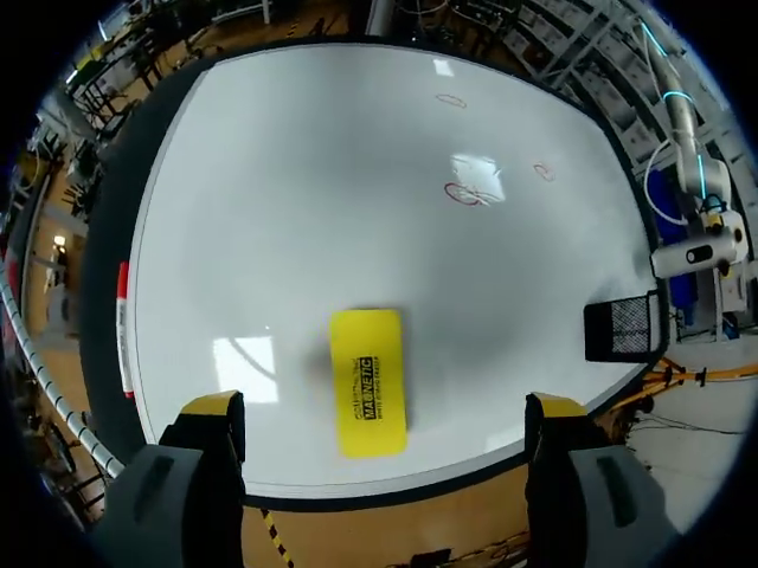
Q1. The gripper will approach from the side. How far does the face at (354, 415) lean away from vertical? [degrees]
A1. 88

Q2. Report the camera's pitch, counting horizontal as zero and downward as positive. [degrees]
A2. 77

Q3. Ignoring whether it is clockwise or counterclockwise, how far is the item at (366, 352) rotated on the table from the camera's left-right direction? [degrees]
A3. 87

